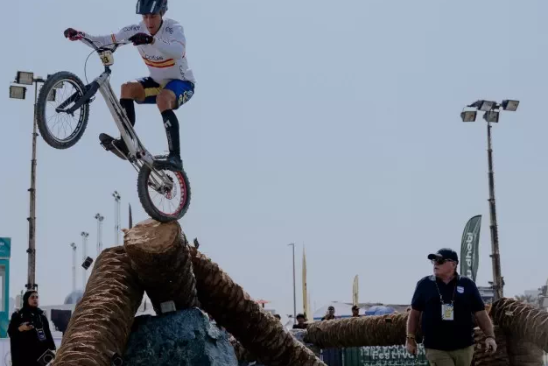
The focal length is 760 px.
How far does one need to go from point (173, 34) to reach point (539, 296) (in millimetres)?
35487

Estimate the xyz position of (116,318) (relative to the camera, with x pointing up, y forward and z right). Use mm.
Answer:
(-1050, 5729, -1218)

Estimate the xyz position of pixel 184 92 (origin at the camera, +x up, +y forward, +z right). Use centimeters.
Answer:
(89, 746, -89)

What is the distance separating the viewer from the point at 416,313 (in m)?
7.02

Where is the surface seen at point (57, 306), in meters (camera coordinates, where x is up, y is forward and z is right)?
(-6.47, 38.29, -11.33)

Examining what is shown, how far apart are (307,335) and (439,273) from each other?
583 centimetres

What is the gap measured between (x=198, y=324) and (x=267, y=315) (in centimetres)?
125

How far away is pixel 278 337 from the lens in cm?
748

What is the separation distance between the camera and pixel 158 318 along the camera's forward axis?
254 inches

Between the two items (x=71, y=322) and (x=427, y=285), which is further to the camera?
(x=427, y=285)

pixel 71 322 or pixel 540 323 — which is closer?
pixel 71 322

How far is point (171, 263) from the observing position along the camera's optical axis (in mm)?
6337

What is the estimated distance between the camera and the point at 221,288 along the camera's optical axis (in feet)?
23.6

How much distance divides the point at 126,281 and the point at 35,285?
45.1 feet

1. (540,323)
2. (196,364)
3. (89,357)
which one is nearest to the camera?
(89,357)

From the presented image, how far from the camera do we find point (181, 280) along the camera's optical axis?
6.51 metres

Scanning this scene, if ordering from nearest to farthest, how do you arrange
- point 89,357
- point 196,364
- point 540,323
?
point 89,357, point 196,364, point 540,323

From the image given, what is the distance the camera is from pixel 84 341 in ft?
17.5

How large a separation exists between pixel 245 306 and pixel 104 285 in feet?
5.78

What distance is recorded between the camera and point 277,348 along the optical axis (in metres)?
7.48

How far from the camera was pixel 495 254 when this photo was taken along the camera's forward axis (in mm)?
24282

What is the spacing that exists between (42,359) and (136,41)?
4371mm
